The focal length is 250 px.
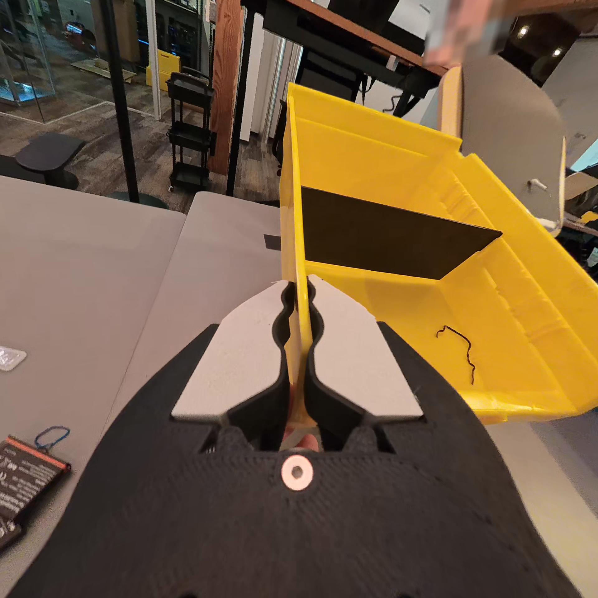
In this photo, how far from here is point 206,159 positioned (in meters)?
2.39

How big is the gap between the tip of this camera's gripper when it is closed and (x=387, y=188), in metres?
0.24

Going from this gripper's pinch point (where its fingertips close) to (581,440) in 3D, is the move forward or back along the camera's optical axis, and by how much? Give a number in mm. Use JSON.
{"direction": "forward", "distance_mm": 196}

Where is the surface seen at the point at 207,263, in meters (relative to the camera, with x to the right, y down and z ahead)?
(-0.137, -0.053, 0.377)

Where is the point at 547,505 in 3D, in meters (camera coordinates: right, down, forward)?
(0.257, 0.213, 0.260)

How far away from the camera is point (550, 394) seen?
17.7 cm

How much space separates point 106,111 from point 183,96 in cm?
212.1

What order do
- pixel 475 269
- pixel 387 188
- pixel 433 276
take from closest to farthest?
pixel 475 269, pixel 433 276, pixel 387 188

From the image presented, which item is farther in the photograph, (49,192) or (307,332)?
(49,192)

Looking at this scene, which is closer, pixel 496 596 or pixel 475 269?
pixel 496 596

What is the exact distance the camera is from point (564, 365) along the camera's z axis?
175 mm

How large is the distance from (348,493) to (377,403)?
2.4cm

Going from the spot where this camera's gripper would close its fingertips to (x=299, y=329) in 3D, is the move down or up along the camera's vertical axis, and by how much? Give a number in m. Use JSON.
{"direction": "down", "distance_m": 0.024}

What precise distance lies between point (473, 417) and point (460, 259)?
22.9 centimetres

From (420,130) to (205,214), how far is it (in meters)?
0.37

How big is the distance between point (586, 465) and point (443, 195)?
0.38 m

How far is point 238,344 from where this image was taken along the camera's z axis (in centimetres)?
8.4

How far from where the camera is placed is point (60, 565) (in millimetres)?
41

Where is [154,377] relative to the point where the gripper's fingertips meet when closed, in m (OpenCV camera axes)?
(-0.042, 0.033, -0.070)

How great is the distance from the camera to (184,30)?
14.161 ft

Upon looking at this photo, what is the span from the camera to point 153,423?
61mm

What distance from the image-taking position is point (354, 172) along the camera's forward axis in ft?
0.99

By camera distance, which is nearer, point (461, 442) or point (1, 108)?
point (461, 442)

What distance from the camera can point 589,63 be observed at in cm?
492.9

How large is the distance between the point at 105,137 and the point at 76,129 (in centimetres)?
22.3

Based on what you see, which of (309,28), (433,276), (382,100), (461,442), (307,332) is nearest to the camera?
(461,442)

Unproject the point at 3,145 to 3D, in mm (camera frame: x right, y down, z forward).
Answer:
(-2055, -1065, 1745)
